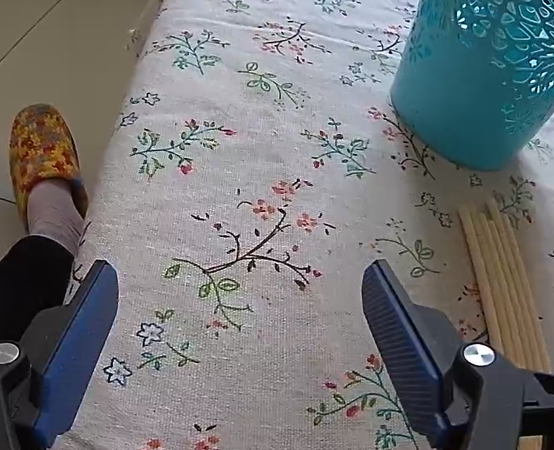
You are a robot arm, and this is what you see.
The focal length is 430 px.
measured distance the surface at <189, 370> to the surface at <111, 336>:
30 millimetres.
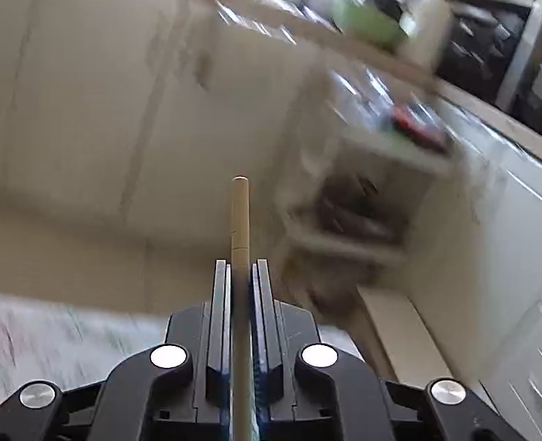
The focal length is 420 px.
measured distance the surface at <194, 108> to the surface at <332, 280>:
593 millimetres.
